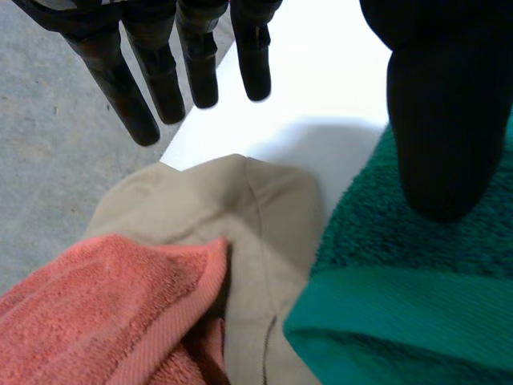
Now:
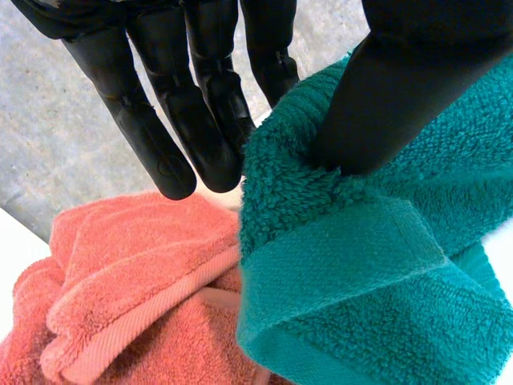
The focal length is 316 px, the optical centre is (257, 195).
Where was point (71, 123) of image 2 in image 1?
out of view
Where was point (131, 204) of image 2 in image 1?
[40, 283]
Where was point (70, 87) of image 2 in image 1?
out of view
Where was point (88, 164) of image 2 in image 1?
[19, 232]
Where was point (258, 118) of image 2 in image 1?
hidden
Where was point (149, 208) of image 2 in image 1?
[58, 282]
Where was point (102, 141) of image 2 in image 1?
[22, 199]
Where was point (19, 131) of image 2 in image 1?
out of view
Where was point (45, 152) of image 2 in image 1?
out of view
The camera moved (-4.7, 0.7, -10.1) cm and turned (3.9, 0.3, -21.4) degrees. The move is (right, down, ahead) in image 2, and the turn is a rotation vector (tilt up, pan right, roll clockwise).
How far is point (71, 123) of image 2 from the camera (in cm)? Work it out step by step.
Same point in image 1: out of view, so can't triangulate
Estimated depth ≈ 50.1 cm
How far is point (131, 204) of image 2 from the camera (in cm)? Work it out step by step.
Same point in image 1: (40, 283)
Lens distortion: small
Corrected for the turn = (40, 283) rotated by (-3.9, -0.3, 21.4) degrees = (13, 219)
Parallax in x = 13 − 131 = -118 px
Pixels from centre = 13 − 257 = -244 px
Depth = (focal length × move right − pixels from centre × move ahead) / parallax = (316 × (-4.7) − (-244) × (-10.1)) / (-118) = (-1485.2 − 2464.4) / (-118) = -3949.6 / (-118) = 33.5 cm
